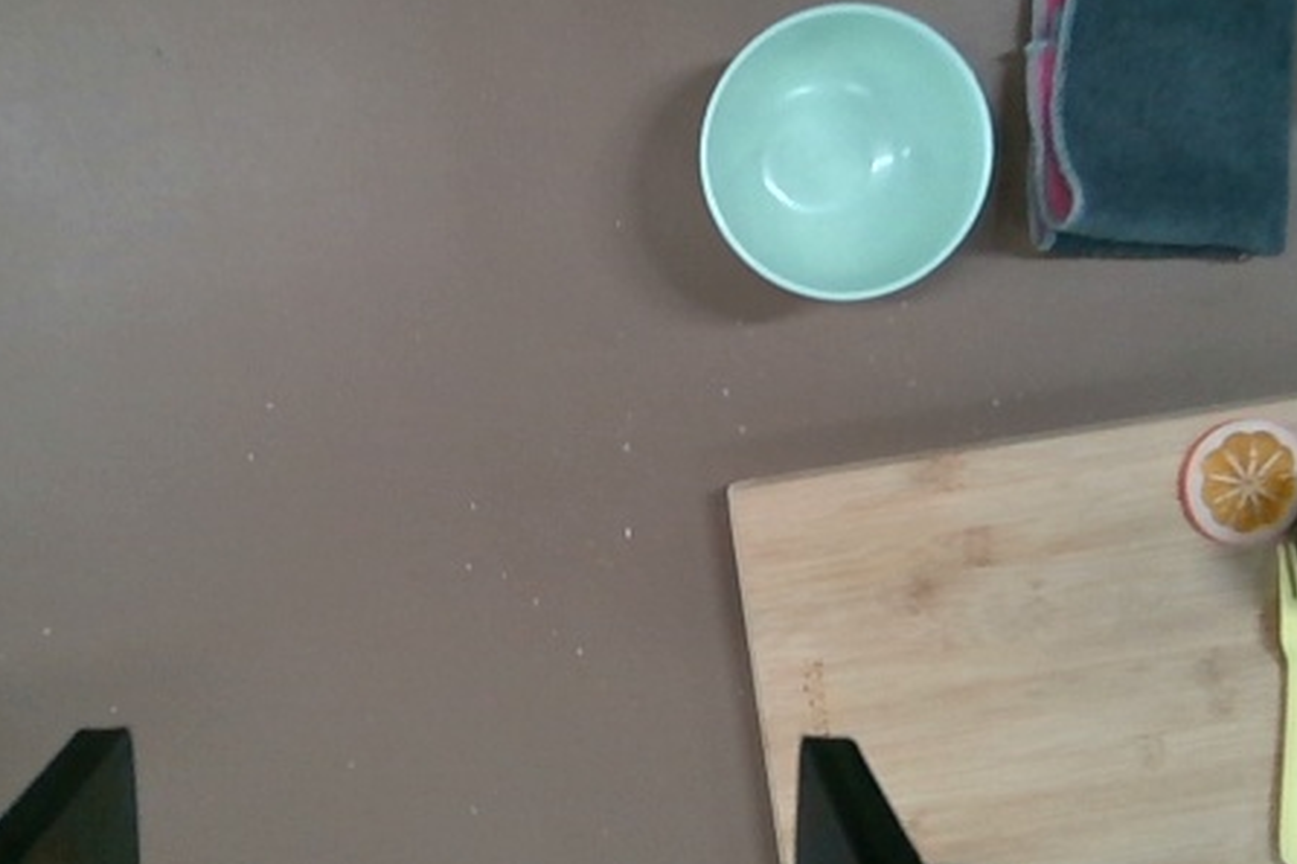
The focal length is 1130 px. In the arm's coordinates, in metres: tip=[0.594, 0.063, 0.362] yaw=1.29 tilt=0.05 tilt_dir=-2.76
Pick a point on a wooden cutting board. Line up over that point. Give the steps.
Wooden cutting board: pixel (1045, 661)
Spot straight below the gripper: (544, 420)
Error right in the picture ≈ 0.231 m
Error up in the picture ≈ -0.113 m
Picture right, in the arm's axes = (cos(yaw), sin(yaw)) = (cos(1.29), sin(1.29)) = (0.277, 0.961)
Picture up, in the arm's axes = (-sin(yaw), cos(yaw)) = (-0.961, 0.277)
Move = error right * picture right + error up * picture up = 0.231 * (0.277, 0.961) + (-0.113) * (-0.961, 0.277) = (0.173, 0.191) m
Target = tip + move = (0.594, 0.063) + (0.173, 0.191) = (0.767, 0.254) m
Length of the move = sqrt(0.173^2 + 0.191^2) = 0.258 m
Lined up before moving (within 0.02 m)? 0.258 >= 0.02, so no
